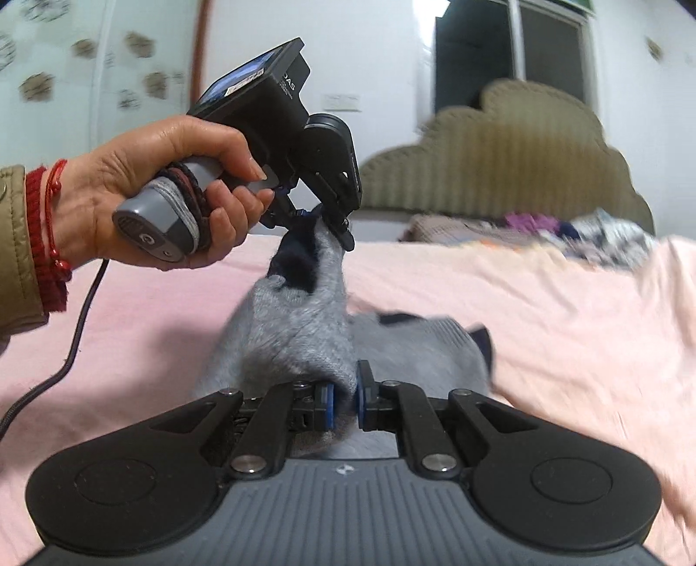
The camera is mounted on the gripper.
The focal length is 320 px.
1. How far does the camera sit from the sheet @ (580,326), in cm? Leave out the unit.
35.0
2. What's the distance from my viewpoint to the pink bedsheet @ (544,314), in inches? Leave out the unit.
15.3
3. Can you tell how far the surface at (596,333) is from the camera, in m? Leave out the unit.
0.329
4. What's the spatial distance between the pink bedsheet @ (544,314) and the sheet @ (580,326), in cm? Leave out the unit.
5.7
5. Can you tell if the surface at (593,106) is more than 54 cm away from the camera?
yes
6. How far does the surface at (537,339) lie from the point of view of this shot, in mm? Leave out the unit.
323
